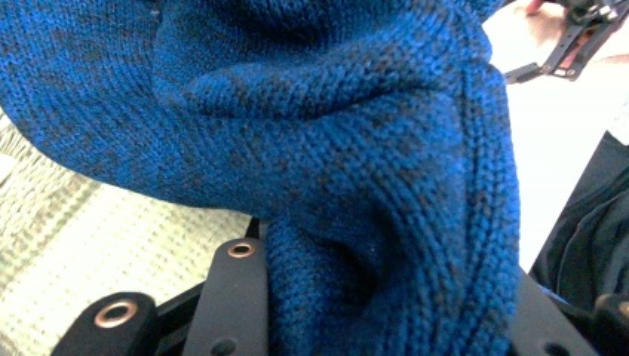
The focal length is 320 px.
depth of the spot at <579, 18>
The spot at <579, 18> sits about 315mm away.
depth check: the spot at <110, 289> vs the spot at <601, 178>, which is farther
The spot at <601, 178>.
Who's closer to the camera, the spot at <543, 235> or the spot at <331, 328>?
Closer: the spot at <331, 328>
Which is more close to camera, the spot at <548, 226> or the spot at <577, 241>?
The spot at <548, 226>, it seems.
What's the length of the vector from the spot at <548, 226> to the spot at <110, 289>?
They're about 478mm apart.
